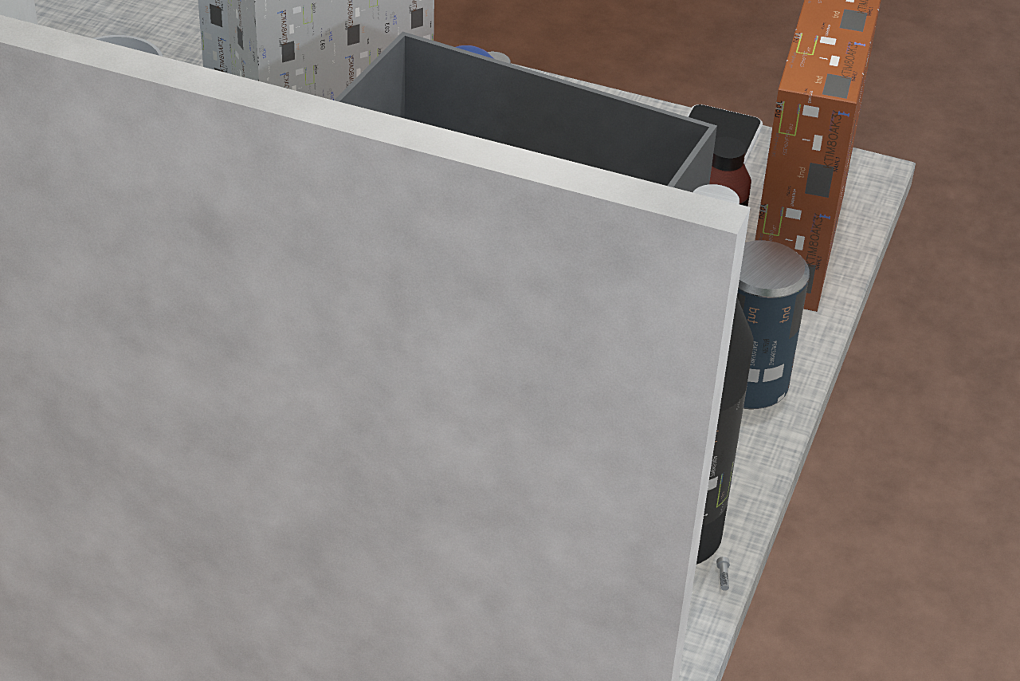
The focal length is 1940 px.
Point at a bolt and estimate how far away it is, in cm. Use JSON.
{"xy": [723, 572], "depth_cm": 137.4}
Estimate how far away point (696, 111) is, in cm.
180.4
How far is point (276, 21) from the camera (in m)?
1.564
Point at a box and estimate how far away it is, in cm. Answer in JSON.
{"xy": [816, 131], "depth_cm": 149.3}
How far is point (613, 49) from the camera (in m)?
3.248
